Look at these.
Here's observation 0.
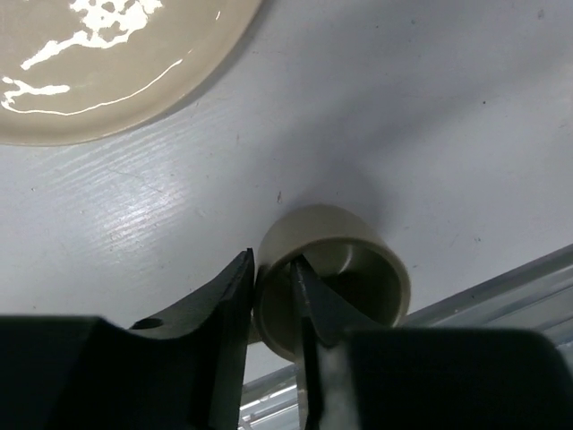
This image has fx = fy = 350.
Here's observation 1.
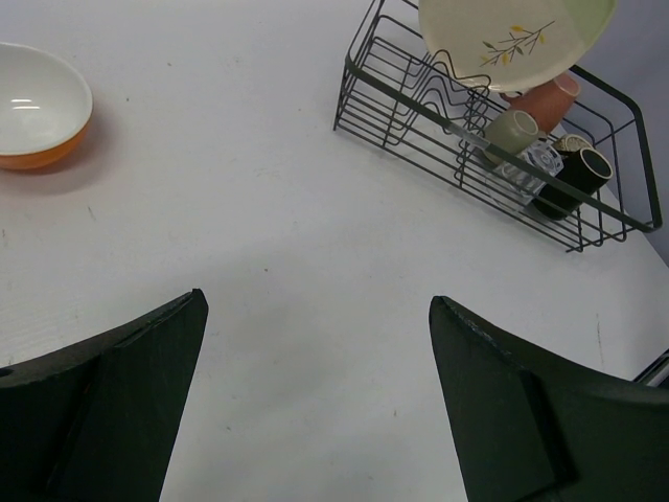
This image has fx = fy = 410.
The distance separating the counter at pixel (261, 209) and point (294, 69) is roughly 0.223 meters.
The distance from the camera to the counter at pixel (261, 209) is 0.419 meters.
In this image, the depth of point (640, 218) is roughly 0.661 meters.
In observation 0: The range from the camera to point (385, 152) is 0.176 meters.
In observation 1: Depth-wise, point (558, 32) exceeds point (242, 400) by 0.138 meters.
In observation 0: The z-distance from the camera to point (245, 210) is 0.180 meters.
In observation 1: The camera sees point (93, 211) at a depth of 0.358 meters.
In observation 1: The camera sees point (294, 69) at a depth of 0.528 meters.
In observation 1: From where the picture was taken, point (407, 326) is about 0.418 meters away.
